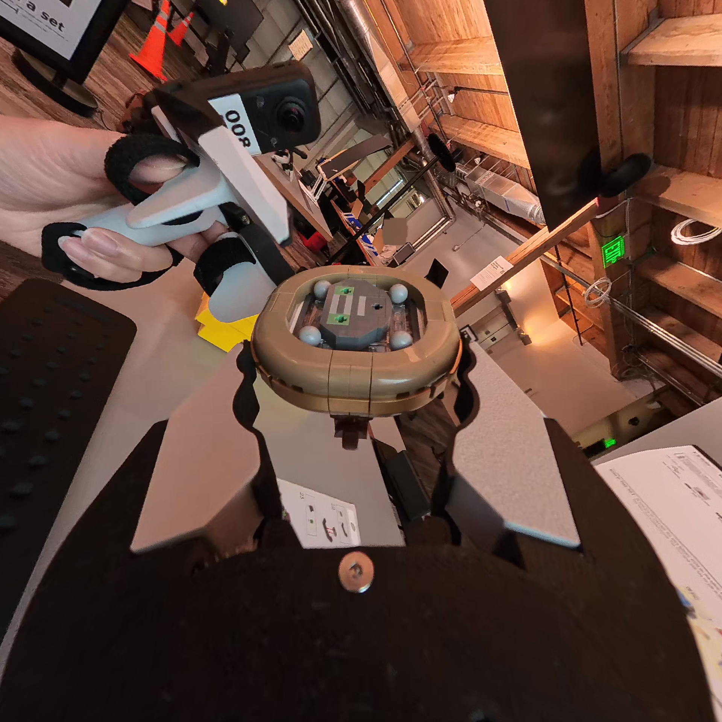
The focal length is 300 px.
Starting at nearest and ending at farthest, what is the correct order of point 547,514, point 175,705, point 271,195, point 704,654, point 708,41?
point 175,705, point 547,514, point 271,195, point 704,654, point 708,41

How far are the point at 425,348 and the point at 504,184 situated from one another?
5.54 metres

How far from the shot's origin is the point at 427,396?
12.7 cm

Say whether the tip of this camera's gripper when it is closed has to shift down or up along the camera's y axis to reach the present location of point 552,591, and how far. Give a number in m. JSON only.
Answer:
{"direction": "down", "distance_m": 0.052}

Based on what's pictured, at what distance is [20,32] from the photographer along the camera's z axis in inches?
17.13

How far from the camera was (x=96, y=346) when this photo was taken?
0.30 m

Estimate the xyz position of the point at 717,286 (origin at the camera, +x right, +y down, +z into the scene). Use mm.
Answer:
(3871, -811, 3291)

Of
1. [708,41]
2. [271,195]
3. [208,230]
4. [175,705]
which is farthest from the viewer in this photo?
[708,41]

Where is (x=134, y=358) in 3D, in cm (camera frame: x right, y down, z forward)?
(-26.4, -0.2, 35.3)

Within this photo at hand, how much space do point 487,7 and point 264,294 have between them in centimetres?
297.0

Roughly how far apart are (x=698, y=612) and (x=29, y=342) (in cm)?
77.4

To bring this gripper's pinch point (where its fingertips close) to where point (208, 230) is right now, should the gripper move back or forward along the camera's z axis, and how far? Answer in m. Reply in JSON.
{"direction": "forward", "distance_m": 0.048}

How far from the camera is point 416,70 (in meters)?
4.88

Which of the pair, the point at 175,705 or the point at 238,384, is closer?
the point at 175,705

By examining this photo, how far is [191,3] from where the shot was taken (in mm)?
4781

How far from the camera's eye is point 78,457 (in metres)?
0.24

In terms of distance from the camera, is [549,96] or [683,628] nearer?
[683,628]

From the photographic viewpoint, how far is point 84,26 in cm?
46.5

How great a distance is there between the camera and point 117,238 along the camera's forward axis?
0.552 feet

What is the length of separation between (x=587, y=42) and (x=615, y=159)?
3.657 ft

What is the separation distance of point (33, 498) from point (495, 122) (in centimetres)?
662.5

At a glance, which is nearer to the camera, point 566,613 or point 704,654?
point 566,613

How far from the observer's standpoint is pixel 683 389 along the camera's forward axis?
16.182 ft

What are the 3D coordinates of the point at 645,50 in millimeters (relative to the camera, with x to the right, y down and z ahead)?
(2050, -2240, 2183)

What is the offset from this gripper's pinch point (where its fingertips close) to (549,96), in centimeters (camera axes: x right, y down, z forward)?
(148.4, -206.2, 222.3)

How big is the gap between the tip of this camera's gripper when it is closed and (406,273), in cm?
4.7

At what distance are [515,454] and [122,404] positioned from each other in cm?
36.7
